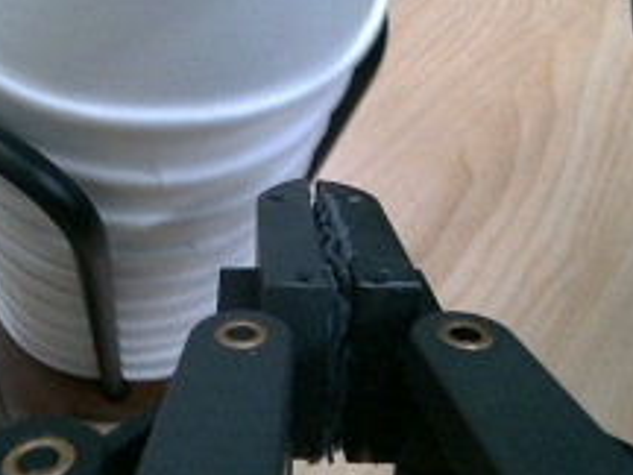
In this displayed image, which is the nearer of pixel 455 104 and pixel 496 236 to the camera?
pixel 496 236

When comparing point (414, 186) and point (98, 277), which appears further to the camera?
point (414, 186)

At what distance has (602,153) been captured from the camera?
333mm

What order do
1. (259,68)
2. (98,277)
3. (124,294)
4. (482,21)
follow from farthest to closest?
(482,21) → (124,294) → (98,277) → (259,68)

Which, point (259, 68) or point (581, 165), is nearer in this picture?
point (259, 68)

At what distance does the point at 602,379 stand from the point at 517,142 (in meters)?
0.117

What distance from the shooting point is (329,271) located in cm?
8.7

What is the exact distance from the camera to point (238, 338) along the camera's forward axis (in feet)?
0.246

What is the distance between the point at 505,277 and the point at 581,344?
0.129ft

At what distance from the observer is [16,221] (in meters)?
0.121

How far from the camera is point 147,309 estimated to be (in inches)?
5.90

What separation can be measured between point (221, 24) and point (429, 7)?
0.297 m

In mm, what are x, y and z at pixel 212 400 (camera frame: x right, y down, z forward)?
(-10, 16, 62)

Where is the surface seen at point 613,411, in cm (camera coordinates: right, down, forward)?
(11.3, 6.7, 25.8)

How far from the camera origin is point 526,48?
0.361 meters

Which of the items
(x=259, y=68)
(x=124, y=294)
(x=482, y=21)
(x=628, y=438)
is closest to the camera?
(x=259, y=68)

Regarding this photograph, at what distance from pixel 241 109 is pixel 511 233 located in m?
0.214

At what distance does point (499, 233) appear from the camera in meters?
0.288

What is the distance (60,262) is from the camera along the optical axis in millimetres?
129

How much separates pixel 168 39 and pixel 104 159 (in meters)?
0.026

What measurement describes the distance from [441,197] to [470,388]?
0.228m

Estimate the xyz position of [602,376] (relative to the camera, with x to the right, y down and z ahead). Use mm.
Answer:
(112, 55, 265)

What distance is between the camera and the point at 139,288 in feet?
0.453
